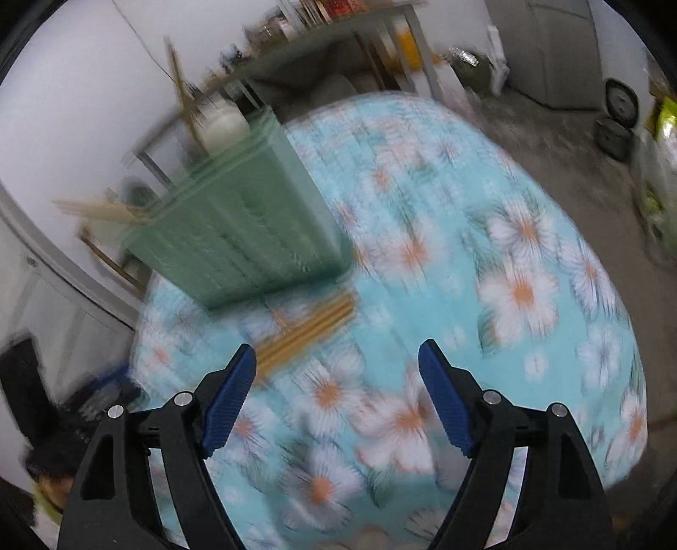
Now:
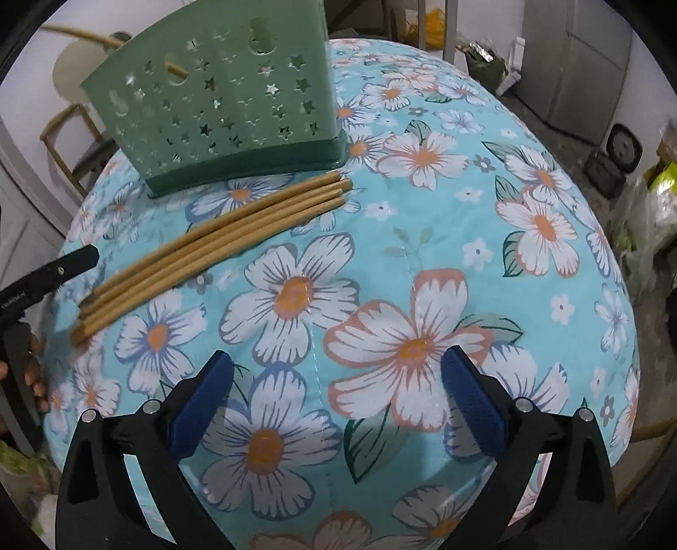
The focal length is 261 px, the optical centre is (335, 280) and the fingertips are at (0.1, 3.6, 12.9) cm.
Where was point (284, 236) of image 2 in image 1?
[316, 349]
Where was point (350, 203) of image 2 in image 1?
[359, 315]
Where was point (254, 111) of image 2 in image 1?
[266, 249]
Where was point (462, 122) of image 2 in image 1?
[445, 194]
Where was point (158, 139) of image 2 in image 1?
[197, 274]
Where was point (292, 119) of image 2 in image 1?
[298, 248]
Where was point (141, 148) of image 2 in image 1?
[186, 280]
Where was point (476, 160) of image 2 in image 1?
[458, 238]
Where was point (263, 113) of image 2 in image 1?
[273, 248]
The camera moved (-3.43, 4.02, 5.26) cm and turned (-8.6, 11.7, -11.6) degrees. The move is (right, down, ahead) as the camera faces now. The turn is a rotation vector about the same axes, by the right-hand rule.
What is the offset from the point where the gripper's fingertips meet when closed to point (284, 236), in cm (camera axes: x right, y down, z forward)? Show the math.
In image 1: (316, 349)
Lens distortion: small
Corrected for the turn = (316, 349) rotated by (8.6, -11.7, 11.6) degrees = (252, 300)
Shift in y = 300 - 236 = 64 px
Pixels from centre = 300 - 280 = 20 px
Depth = (focal length * move down - pixels from centre * move ahead) / shift = (261 * 4.02 - 20 * 5.26) / 64 = (1049.22 - 105.2) / 64 = 944.02 / 64 = 14.8 cm
Right of the camera = (x - centre x) * depth / focal length = (284 - 335) * 14.8 / 261 = -2.9 cm
Down from the camera = (y - centre y) * depth / focal length = (236 - 280) * 14.8 / 261 = -2.5 cm
Offset = (right, down, depth) - fingertips = (-2.9, -2.5, 14.8) - (0.1, 3.6, 12.9) = (-3.0, -6.1, 1.9) cm
Between the fingers? no
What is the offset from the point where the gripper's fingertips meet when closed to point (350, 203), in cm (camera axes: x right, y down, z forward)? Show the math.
In image 1: (359, 315)
Lens distortion: small
Corrected for the turn = (359, 315) rotated by (8.6, -11.7, 11.6) degrees = (302, 274)
Shift in y = 274 - 203 = 71 px
Pixels from centre = 274 - 280 = -6 px
Depth = (focal length * move down - pixels from centre * move ahead) / shift = (261 * 4.02 - (-6) * 5.26) / 71 = (1049.22 - (-31.56)) / 71 = 1080.78 / 71 = 15.2 cm
Right of the camera = (x - centre x) * depth / focal length = (350 - 335) * 15.2 / 261 = 0.9 cm
Down from the camera = (y - centre y) * depth / focal length = (203 - 280) * 15.2 / 261 = -4.5 cm
Offset = (right, down, depth) - fingertips = (0.9, -4.5, 15.2) - (0.1, 3.6, 12.9) = (0.8, -8.1, 2.3) cm
Between the fingers? no
